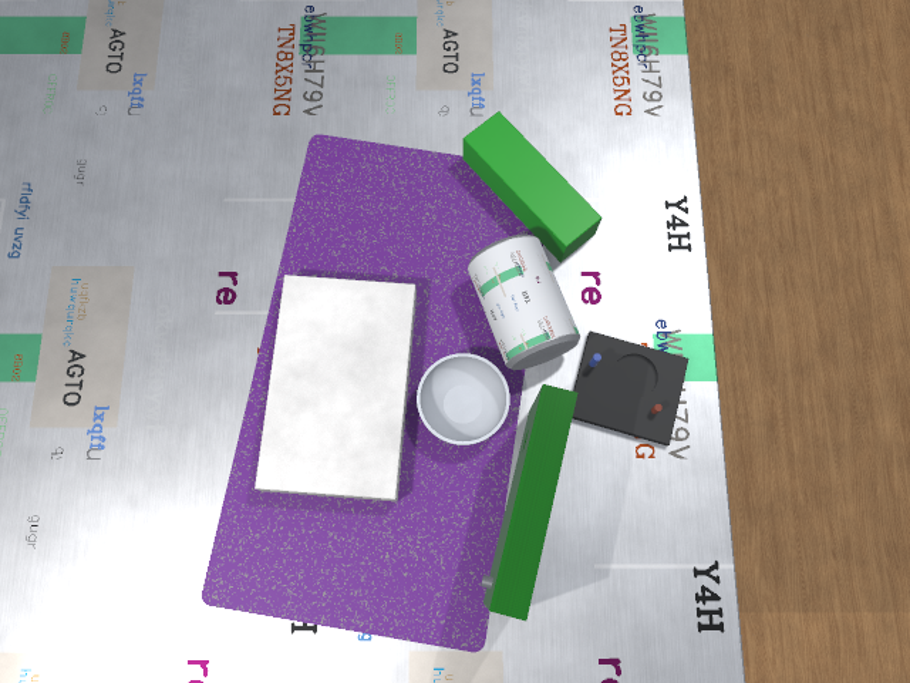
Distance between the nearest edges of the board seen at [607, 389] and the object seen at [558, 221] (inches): 3 inches
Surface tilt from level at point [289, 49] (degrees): 0 deg
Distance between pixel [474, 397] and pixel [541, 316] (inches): 4 inches
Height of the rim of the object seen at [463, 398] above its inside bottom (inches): 1 inch
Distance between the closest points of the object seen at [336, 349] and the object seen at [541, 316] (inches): 2 inches
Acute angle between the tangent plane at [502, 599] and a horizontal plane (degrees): 0 deg
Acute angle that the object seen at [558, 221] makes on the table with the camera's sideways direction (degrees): 50 deg
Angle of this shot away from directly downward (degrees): 15 deg
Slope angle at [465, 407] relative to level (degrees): 0 deg
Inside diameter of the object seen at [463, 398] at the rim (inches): 3 inches
